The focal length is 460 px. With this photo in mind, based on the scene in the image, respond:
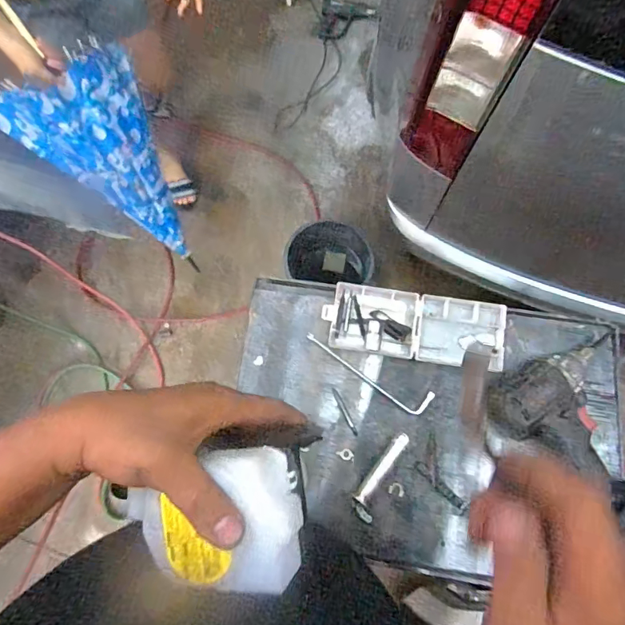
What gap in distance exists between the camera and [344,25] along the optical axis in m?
1.832

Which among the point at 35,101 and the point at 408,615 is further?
the point at 35,101

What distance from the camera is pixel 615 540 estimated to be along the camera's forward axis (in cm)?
21.2

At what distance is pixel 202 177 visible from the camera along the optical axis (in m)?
1.662

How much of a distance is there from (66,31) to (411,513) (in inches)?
46.82

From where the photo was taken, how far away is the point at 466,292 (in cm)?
132.6

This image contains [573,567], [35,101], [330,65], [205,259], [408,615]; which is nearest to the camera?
[573,567]

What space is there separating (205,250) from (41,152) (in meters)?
0.621

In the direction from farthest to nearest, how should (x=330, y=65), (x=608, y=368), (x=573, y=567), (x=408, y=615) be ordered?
(x=330, y=65) → (x=608, y=368) → (x=408, y=615) → (x=573, y=567)

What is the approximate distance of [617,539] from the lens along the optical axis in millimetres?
213

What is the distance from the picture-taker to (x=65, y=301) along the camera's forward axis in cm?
150.3

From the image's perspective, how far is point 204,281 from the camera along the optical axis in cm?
151.8

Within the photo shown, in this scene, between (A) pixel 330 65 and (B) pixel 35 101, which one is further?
(A) pixel 330 65

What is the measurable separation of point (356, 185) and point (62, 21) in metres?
0.971

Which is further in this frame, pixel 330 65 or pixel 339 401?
pixel 330 65

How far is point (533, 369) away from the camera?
544 mm

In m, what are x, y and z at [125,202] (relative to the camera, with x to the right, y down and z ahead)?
(-0.429, -0.253, 1.047)

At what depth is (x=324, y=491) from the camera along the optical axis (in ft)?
1.835

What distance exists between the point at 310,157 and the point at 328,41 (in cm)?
54.7

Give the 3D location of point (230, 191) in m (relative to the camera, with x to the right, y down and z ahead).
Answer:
(-0.289, -0.429, 1.614)

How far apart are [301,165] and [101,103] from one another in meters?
0.871

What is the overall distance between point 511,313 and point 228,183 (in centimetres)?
129.1

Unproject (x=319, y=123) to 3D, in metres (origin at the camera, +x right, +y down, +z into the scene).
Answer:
(0.026, -0.718, 1.720)
